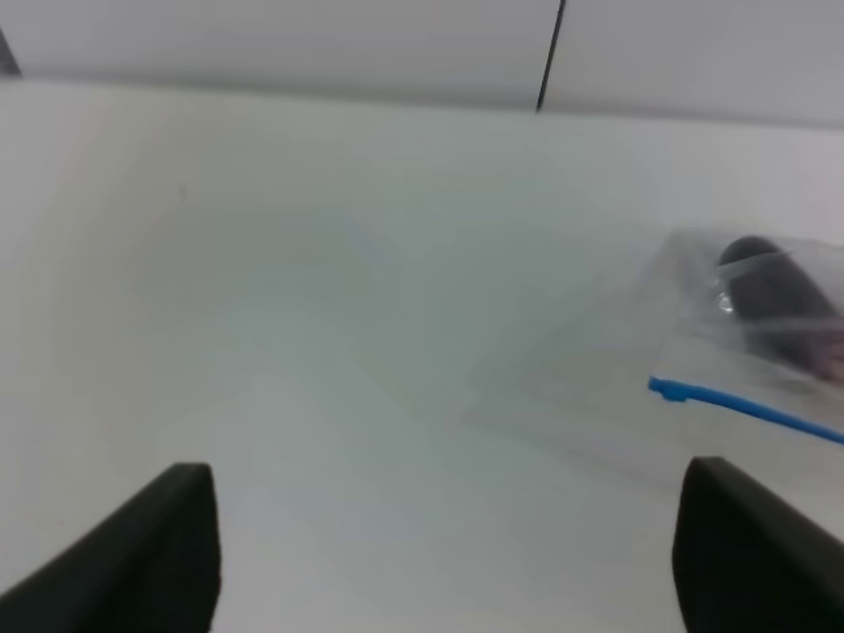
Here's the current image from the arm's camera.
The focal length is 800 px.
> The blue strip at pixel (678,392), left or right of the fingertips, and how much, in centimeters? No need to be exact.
right 13 cm
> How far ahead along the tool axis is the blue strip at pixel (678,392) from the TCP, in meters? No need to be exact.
around 0.28 m
